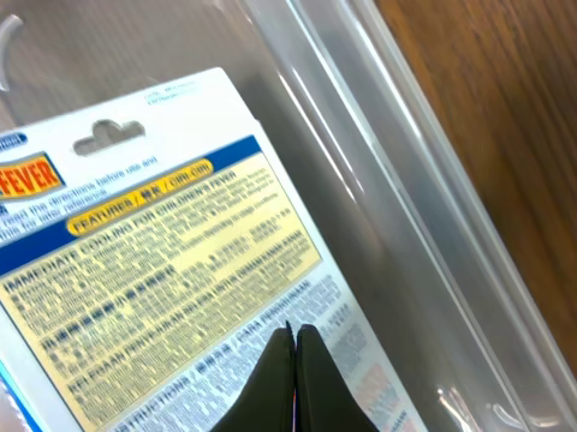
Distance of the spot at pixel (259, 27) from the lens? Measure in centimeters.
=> Around 16.2 cm.
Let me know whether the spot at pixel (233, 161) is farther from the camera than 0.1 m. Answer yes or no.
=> Yes
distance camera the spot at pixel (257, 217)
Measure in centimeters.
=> Its depth is about 13.5 cm.
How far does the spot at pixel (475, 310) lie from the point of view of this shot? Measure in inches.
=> About 6.9 in.
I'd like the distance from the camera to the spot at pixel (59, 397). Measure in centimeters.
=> Around 10.1 cm.
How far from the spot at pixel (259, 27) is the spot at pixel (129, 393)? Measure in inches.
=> 5.6 in
